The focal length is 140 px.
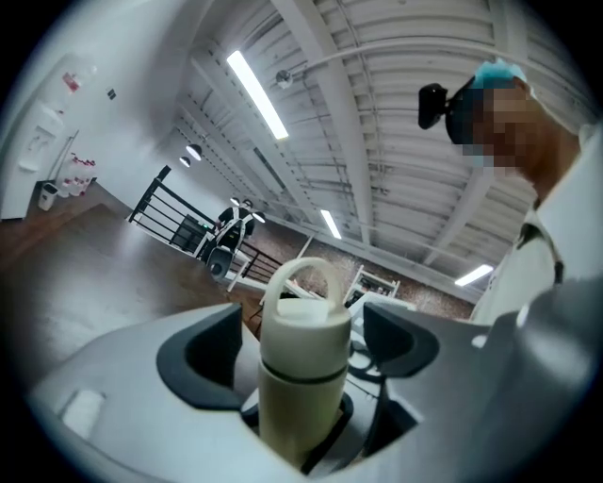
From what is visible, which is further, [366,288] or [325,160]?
[366,288]

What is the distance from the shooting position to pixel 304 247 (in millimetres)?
4487

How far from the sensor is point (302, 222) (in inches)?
186.13

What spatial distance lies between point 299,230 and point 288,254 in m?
0.916

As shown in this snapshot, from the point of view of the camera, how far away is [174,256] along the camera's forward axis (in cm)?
64.4

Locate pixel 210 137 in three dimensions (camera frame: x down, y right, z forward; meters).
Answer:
(-2.512, -2.333, 2.792)

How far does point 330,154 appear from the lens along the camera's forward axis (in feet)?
6.780

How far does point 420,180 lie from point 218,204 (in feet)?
18.537

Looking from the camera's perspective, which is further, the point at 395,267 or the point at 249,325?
the point at 395,267

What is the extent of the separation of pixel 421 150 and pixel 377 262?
9.722ft

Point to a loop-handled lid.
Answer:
[304, 324]

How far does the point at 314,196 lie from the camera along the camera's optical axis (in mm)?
3511

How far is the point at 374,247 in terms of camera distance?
10.892 feet

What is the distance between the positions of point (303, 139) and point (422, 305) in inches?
168.00

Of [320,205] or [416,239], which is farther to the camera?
[320,205]

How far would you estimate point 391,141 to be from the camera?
134.0 cm

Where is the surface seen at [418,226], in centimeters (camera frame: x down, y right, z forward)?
(-17.9, 214.6, 221.3)

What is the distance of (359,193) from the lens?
2.053m
